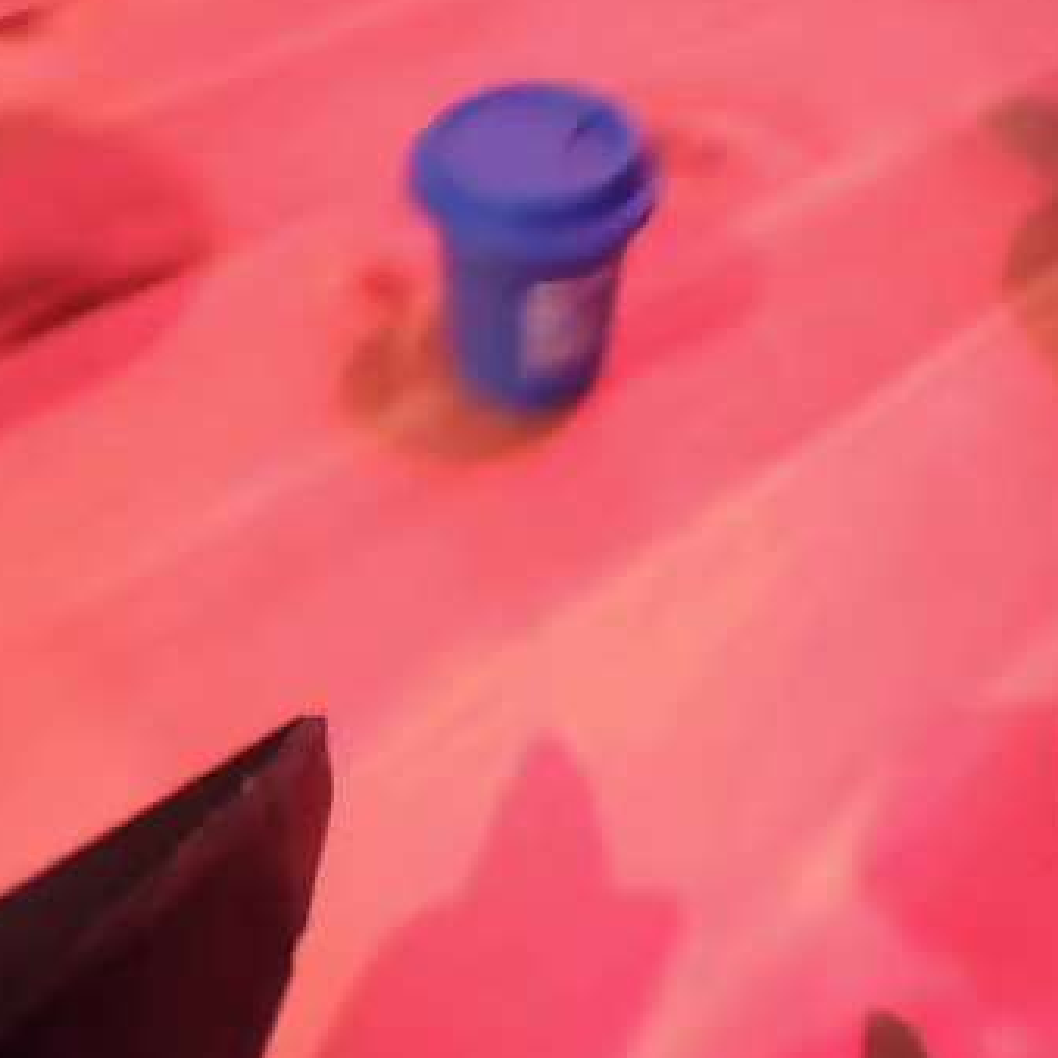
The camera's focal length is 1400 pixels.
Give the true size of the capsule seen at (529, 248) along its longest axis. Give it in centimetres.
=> 4.8 cm
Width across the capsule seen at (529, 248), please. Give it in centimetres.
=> 2.9 cm
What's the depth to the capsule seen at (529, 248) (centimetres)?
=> 18.7 cm
